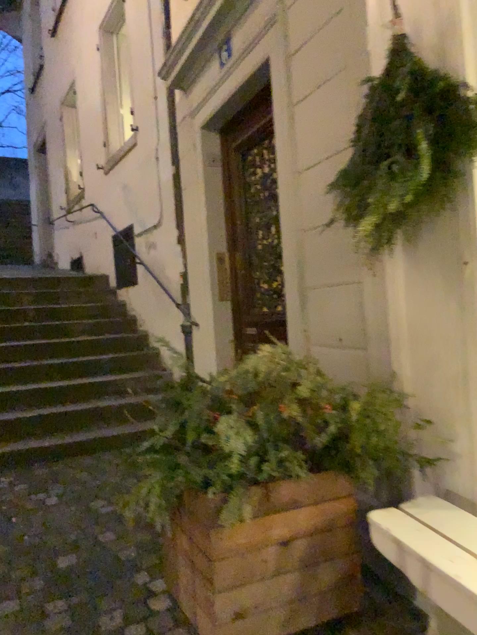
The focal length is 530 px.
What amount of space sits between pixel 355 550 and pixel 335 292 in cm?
98

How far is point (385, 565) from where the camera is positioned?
196cm

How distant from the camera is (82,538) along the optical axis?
2.47 meters

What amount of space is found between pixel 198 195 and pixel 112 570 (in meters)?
2.45

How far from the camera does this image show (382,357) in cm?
196

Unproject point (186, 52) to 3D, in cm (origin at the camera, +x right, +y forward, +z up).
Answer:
(-32, 334, 163)

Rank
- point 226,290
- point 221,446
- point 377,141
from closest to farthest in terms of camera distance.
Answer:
point 221,446 → point 377,141 → point 226,290

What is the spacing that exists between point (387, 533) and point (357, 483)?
356mm

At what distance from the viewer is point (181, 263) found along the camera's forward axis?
4.01 metres

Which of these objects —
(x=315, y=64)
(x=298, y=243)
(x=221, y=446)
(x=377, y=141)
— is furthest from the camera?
(x=298, y=243)

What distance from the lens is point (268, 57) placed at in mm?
2584

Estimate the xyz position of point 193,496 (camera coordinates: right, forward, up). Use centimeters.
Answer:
(-14, 170, -59)

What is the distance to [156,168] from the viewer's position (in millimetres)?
4453

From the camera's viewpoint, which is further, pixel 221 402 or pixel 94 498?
pixel 94 498

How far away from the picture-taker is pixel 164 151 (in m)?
4.10

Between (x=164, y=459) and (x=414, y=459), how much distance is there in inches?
32.6

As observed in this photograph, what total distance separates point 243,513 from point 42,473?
2162 mm

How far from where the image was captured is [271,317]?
10.8ft

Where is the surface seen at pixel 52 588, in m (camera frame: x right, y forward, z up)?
(-0.73, 2.10, -1.10)

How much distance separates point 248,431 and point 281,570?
47 cm

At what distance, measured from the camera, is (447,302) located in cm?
165

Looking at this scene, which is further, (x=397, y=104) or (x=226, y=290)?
(x=226, y=290)

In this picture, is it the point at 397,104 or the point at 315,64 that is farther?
the point at 315,64
